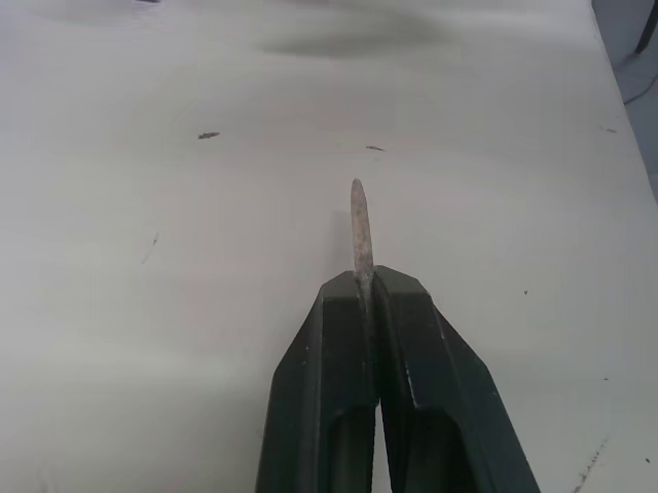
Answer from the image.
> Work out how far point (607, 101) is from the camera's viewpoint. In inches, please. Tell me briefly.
The picture puts point (607, 101) at a depth of 6.9 inches.
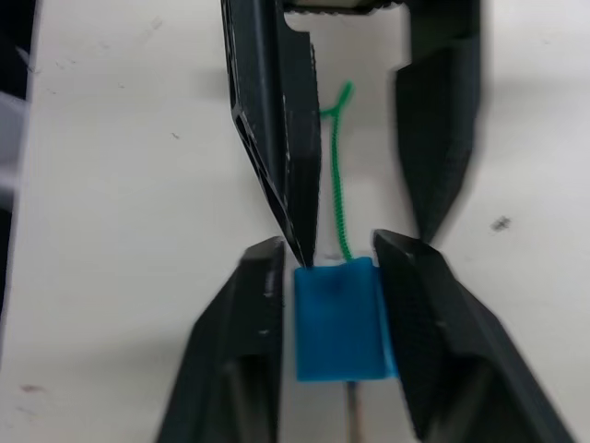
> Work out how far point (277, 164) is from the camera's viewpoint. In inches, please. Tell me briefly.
The picture puts point (277, 164) at a depth of 3.3 inches.
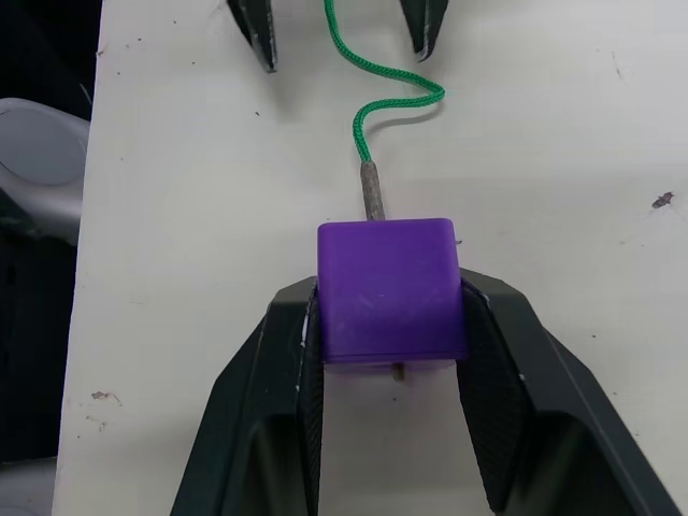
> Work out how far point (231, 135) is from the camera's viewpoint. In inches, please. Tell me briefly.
The picture puts point (231, 135) at a depth of 4.9 inches.
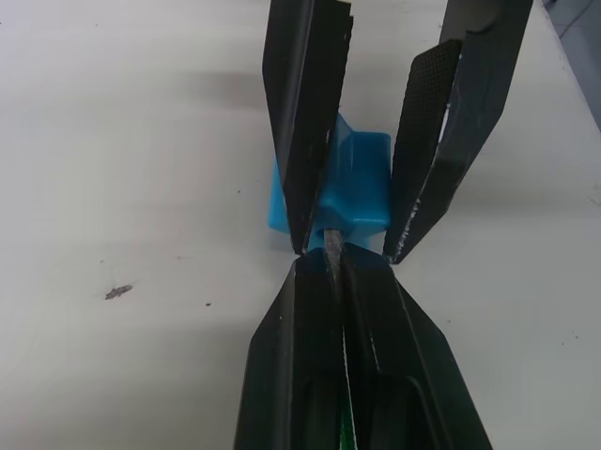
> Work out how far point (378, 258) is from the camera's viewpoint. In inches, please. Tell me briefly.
The picture puts point (378, 258) at a depth of 3.5 inches.
